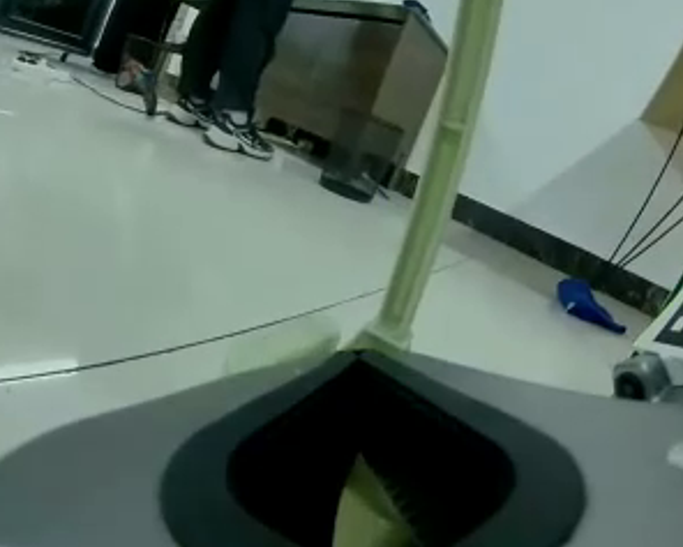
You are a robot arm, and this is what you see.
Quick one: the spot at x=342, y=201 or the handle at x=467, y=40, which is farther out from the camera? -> spot at x=342, y=201
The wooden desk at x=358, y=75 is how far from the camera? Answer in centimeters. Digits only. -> 120.9
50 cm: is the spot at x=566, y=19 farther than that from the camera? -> Yes.
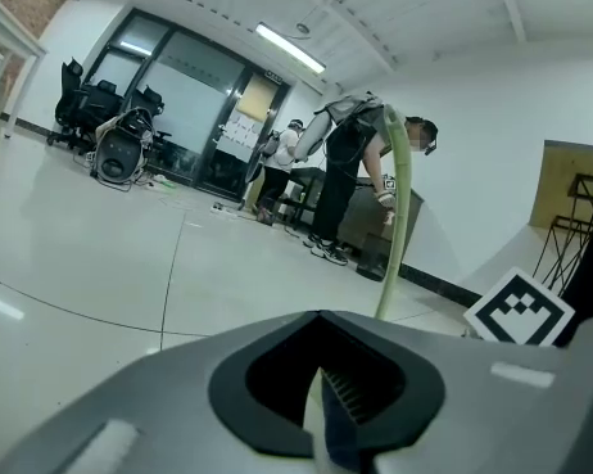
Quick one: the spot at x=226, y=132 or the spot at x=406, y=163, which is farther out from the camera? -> spot at x=226, y=132
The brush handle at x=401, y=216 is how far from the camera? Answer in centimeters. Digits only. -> 23.5
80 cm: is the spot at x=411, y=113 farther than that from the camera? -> Yes.
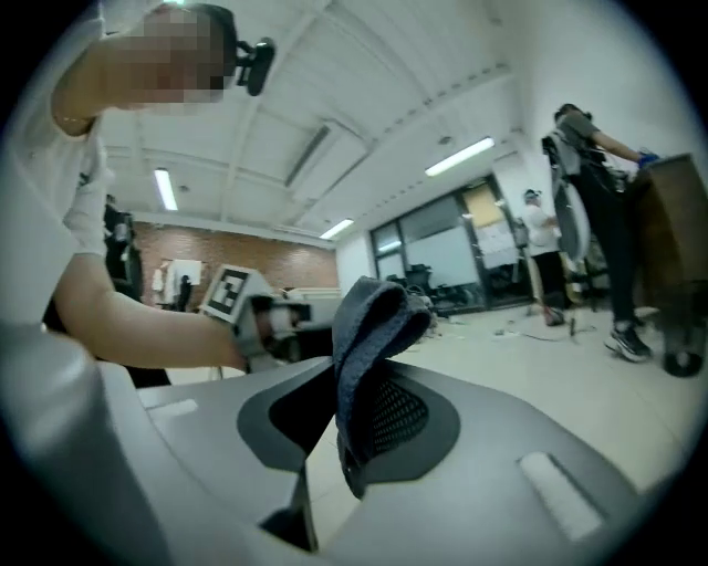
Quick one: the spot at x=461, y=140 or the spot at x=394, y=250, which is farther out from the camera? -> spot at x=394, y=250
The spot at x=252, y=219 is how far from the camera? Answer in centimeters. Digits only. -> 355.7
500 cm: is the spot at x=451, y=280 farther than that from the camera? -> No.
